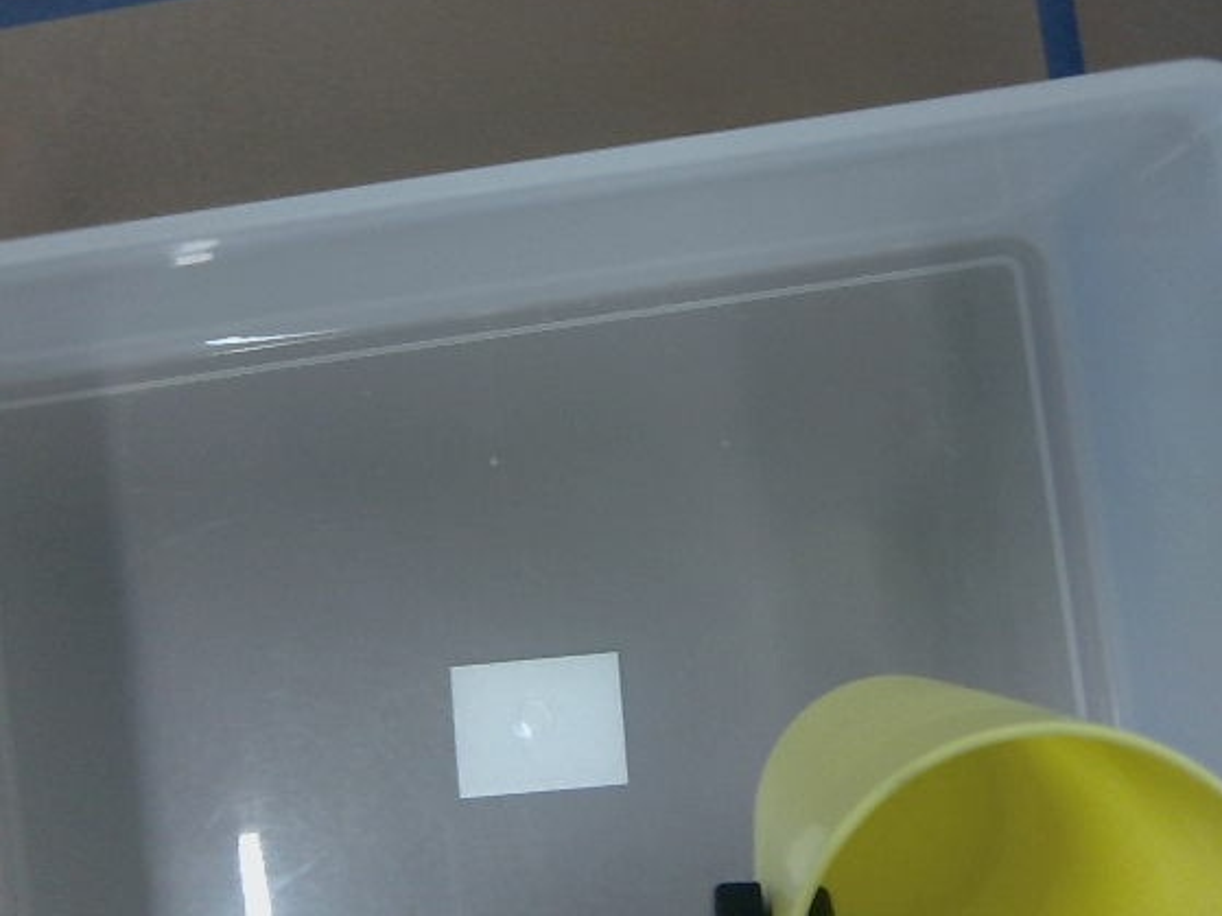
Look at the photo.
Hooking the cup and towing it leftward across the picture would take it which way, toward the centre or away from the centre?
Toward the centre

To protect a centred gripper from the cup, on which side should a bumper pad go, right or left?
Right

